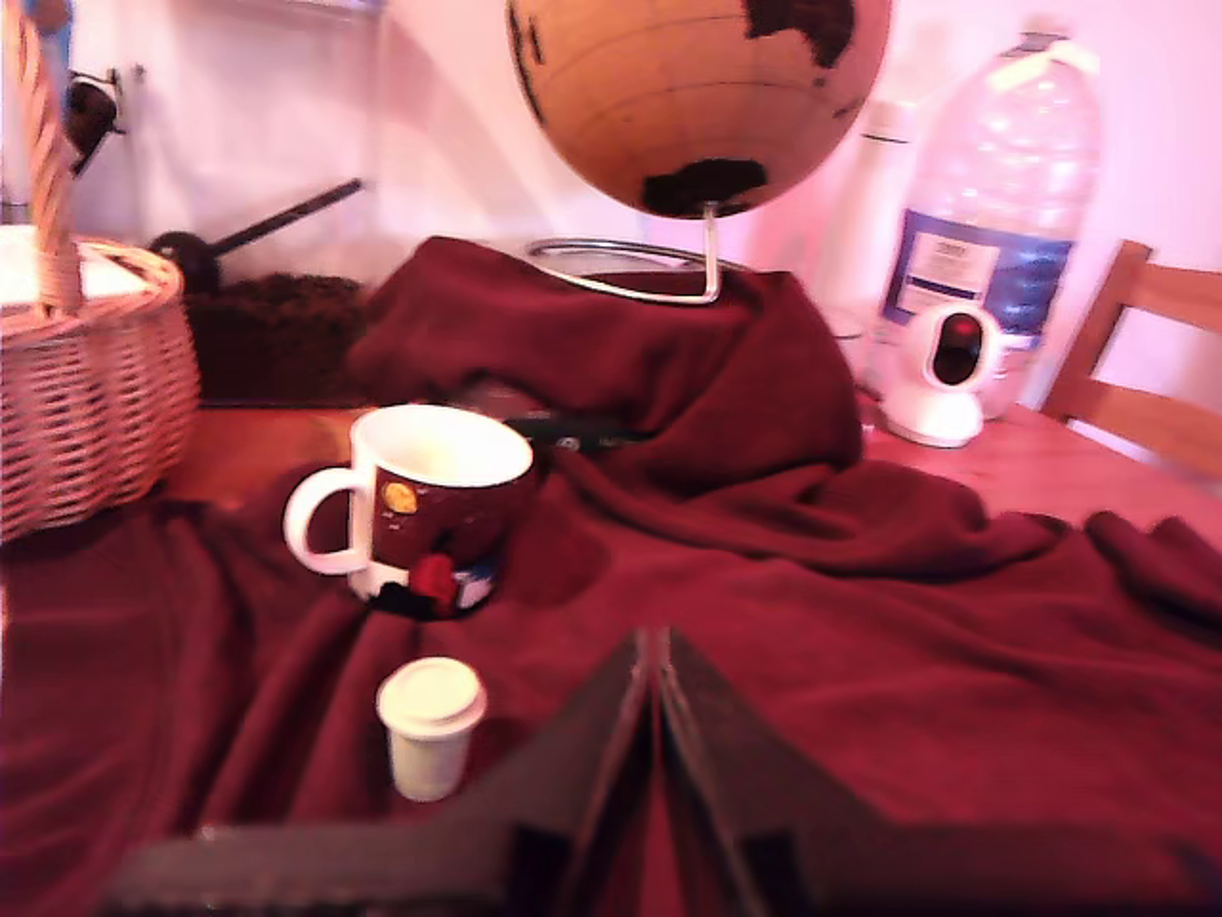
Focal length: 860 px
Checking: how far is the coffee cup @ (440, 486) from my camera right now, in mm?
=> Around 370 mm.
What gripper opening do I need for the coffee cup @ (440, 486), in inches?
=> Around 3.0 in.
